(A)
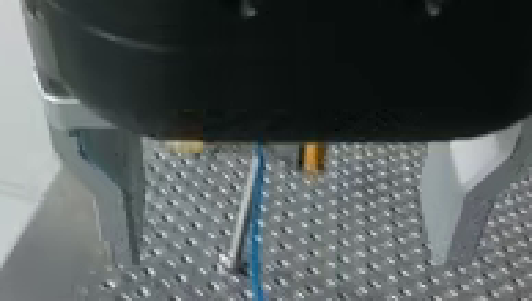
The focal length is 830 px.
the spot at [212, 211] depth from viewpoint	567mm
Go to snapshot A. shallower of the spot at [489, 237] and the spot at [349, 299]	The spot at [349, 299]
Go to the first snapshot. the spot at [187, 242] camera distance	532mm
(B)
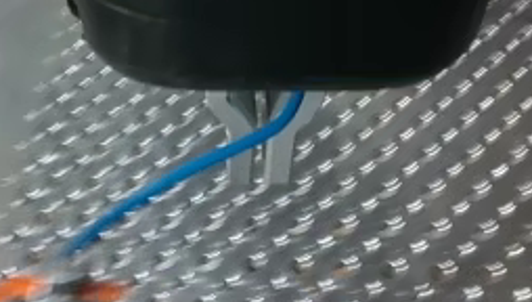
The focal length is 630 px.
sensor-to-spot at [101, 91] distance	341mm
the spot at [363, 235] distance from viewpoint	291mm
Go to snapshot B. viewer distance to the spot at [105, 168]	312mm
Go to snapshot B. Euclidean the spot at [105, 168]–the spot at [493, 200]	183mm
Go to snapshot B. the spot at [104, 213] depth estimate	297mm
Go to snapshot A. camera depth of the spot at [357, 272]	542mm
